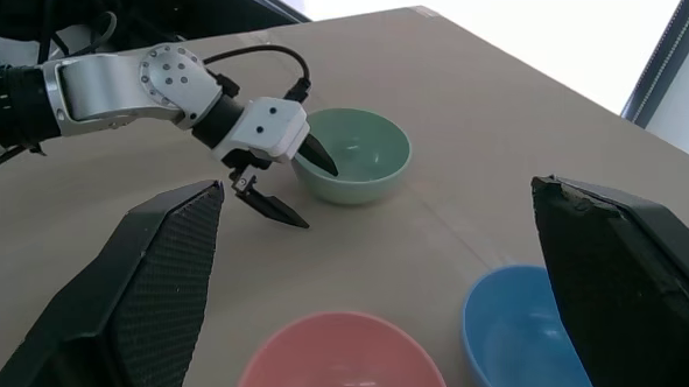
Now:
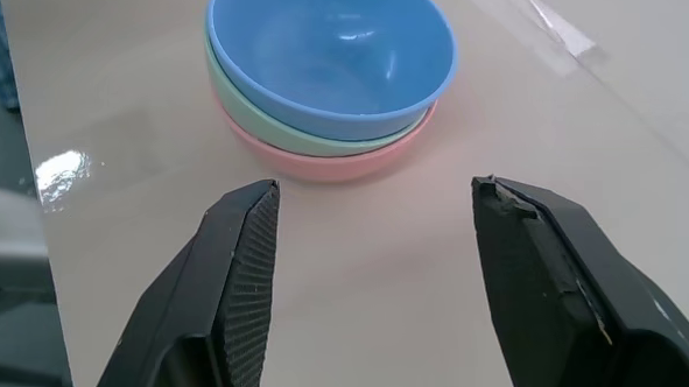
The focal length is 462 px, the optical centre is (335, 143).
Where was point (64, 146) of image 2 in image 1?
out of view
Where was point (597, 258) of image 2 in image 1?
on the gripper
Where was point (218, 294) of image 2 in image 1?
on the gripper
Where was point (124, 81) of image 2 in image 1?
hidden
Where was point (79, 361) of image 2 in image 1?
out of view
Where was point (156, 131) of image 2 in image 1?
out of view
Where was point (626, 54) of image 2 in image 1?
hidden
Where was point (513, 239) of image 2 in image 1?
on the gripper
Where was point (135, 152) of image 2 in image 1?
out of view
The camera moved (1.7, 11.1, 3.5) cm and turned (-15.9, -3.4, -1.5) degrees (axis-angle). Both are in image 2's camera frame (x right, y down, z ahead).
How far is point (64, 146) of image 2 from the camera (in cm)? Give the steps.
In image 1: out of view, so can't triangulate
Depth ≈ 28.5 cm
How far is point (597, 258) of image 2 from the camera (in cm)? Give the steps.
In image 1: it moves with the camera, so can't triangulate
Depth ≈ 6.5 cm
